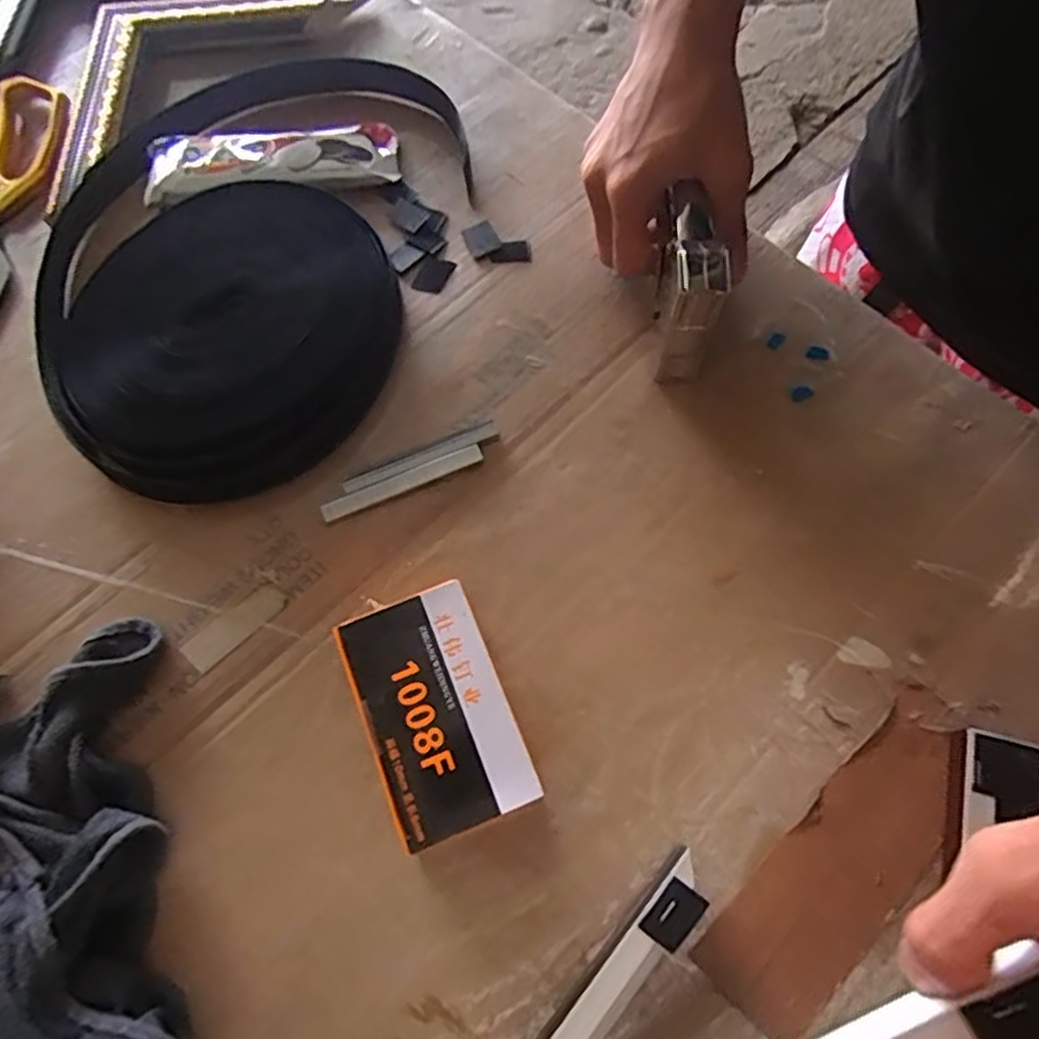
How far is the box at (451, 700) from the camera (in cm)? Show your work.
Edge pixels: (387, 605), (477, 827)
Real size ≈ 10.9 cm
Apparent size = √((477 - 387)² + (827 - 605)²) = 240 px
Focal length ≈ 690 px
Depth = focal length × real size / apparent size = 690 × 10.9 / 240 = 31.3 cm
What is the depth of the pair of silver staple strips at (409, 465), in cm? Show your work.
Edge pixels: (320, 508), (499, 435)
Real size ≈ 10.4 cm
Apparent size = √((499 - 320)² + (508 - 435)²) = 193 px
Depth = focal length × real size / apparent size = 690 × 10.4 / 193 = 37.2 cm
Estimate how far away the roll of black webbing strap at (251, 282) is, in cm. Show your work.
Edge pixels: (260, 67), (257, 495)
Real size ≈ 26.2 cm
Apparent size = √((260 - 257)² + (495 - 67)²) = 428 px
Depth = focal length × real size / apparent size = 690 × 26.2 / 428 = 42.2 cm
